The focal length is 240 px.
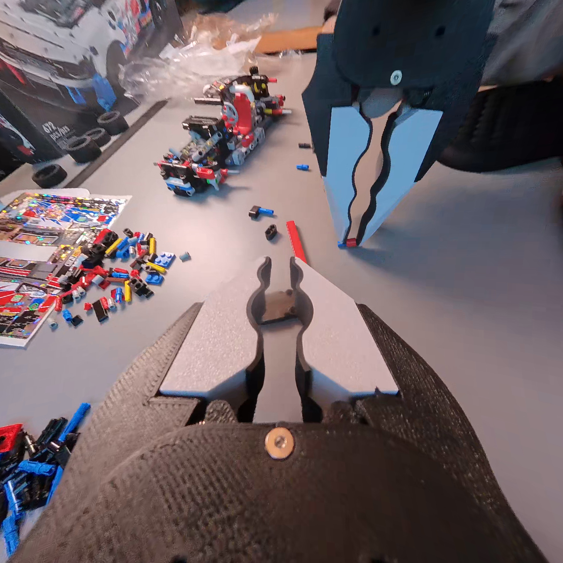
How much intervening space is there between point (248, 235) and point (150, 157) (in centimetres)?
25.3

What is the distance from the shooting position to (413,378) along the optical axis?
0.068 meters

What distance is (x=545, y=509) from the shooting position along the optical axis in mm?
115

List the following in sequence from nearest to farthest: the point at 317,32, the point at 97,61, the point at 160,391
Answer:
the point at 160,391 → the point at 97,61 → the point at 317,32

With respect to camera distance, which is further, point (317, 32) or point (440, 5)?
point (317, 32)

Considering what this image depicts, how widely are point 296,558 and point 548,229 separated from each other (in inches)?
11.26

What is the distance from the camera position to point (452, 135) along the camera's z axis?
0.144 meters

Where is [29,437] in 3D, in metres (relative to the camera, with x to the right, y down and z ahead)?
(-0.176, 0.109, 0.164)

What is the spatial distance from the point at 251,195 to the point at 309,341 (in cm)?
23.9

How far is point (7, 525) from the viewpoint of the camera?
0.454 ft

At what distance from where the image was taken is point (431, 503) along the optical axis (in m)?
0.042

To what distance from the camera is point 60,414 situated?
17.5 cm

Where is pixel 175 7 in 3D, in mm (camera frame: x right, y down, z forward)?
(-217, -559, 482)

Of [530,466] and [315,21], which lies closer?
[530,466]

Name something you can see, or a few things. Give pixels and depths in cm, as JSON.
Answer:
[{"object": "red beam", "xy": [294, 240], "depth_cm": 22.2}, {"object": "partly built car chassis", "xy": [225, 137], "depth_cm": 29.9}, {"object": "sticker sheet", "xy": [36, 249], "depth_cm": 27.4}, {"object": "small black connector", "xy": [271, 231], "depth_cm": 23.4}]

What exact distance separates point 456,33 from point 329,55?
0.060 metres

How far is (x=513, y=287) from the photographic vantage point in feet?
0.576

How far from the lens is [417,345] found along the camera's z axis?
164 mm
